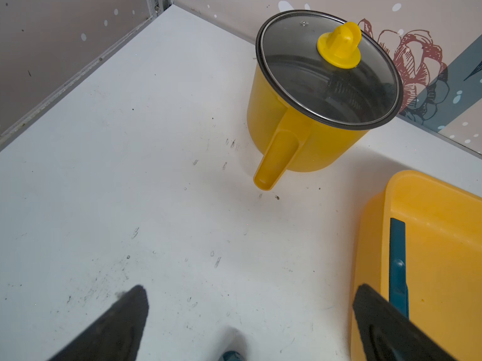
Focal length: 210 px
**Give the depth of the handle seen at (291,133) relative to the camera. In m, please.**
0.19 m

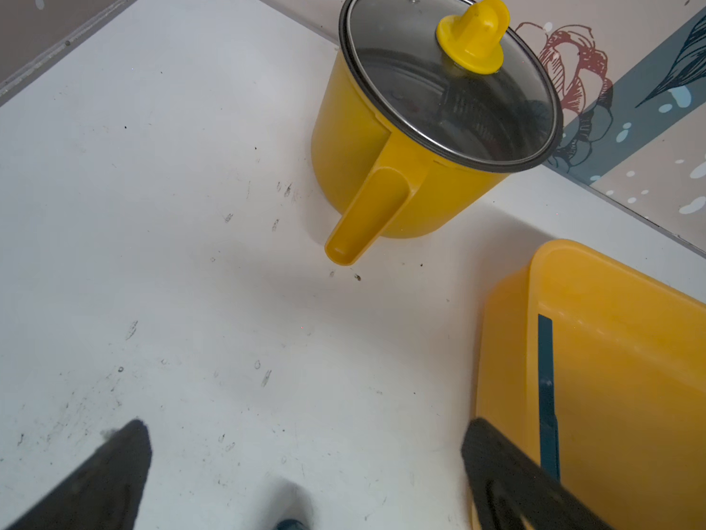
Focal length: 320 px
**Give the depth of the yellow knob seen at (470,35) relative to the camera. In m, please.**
0.20 m

